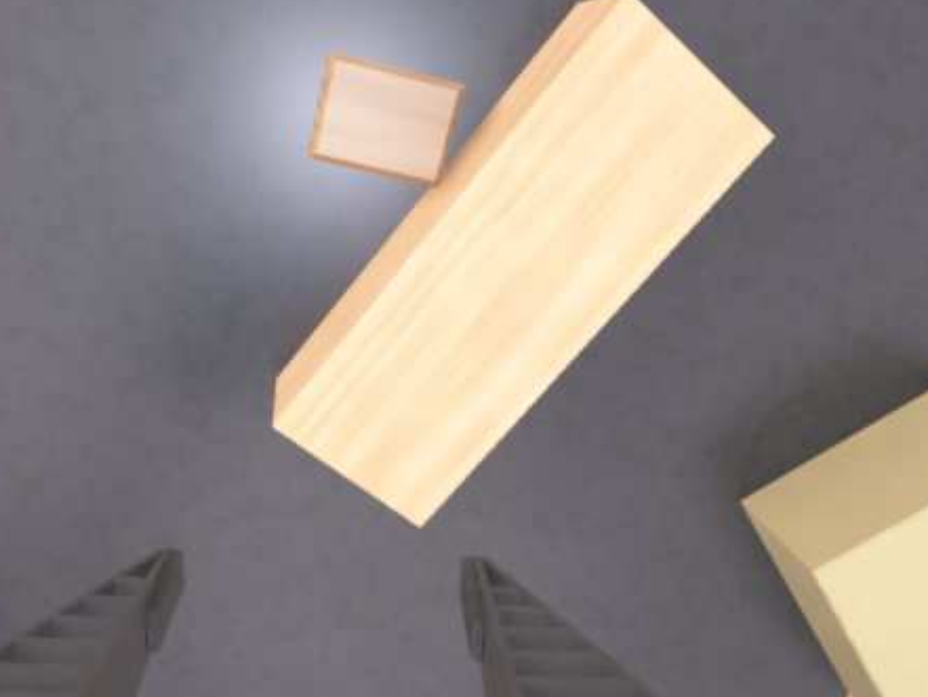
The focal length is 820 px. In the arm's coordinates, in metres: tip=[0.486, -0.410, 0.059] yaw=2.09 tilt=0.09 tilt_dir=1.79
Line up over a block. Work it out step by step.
Block: pixel (516, 255)
Spot straight below the gripper: (318, 454)
Error right in the image ≈ 0.042 m
Error up in the image ≈ 0.062 m
Image right, in the arm's axes = (cos(yaw), sin(yaw)) = (cos(2.09), sin(2.09)) = (-0.496, 0.868)
Image up, in the arm's axes = (-sin(yaw), cos(yaw)) = (-0.868, -0.496)
Move = error right × image right + error up × image up = 0.042 × (-0.496, 0.868) + 0.062 × (-0.868, -0.496) = (-0.075, 0.006) m
New position = tip + move = (0.486, -0.410) + (-0.075, 0.006) = (0.411, -0.404) m
Length of the move = √((-0.075)² + 0.006²) = 0.075 m
Lined up to begin with (within 0.02 m)? 0.075 ≥ 0.02, so no
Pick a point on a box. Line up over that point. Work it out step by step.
Box: pixel (878, 569)
Spot straight below the gripper: (318, 454)
Error right in the image ≈ 0.140 m
Error up in the image ≈ -0.015 m
Image right, in the arm's axes = (cos(yaw), sin(yaw)) = (cos(2.09), sin(2.09)) = (-0.496, 0.868)
Image up, in the arm's axes = (-sin(yaw), cos(yaw)) = (-0.868, -0.496)
Move = error right × image right + error up × image up = 0.140 × (-0.496, 0.868) + (-0.015) × (-0.868, -0.496) = (-0.056, 0.129) m
New position = tip + move = (0.486, -0.410) + (-0.056, 0.129) = (0.430, -0.281) m
Length of the move = √((-0.056)² + 0.129²) = 0.141 m
Lined up to begin with (within 0.02 m)? 0.141 ≥ 0.02, so no
